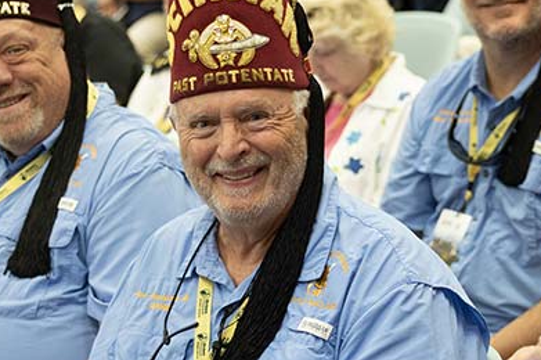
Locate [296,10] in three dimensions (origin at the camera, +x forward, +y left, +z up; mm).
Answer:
(2188, -42, 270)

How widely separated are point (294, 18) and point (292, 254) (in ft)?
1.26

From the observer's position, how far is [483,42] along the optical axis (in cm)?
316

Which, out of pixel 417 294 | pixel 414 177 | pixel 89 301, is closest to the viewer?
pixel 417 294

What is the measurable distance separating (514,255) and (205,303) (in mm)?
1005

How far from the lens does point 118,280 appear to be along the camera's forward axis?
2.60m

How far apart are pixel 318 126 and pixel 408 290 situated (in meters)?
0.35

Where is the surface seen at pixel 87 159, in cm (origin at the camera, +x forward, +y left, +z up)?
(276, 37, 4)

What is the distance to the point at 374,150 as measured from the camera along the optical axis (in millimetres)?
3589

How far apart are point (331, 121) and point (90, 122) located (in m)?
1.10

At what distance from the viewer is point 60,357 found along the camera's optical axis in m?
2.63

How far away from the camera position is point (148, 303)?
2.24 metres

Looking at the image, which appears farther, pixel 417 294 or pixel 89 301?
pixel 89 301

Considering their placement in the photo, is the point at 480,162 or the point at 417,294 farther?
the point at 480,162

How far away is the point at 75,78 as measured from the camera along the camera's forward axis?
2837 mm

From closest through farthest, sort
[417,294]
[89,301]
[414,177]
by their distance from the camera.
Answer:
[417,294], [89,301], [414,177]

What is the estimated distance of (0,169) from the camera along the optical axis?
2871mm

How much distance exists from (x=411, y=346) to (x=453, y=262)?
3.58 ft

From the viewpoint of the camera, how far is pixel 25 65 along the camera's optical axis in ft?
9.19

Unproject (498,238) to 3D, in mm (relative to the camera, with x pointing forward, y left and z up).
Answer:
(2959, -494, -128)

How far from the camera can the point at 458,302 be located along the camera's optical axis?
201 centimetres

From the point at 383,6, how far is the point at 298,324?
6.21 ft
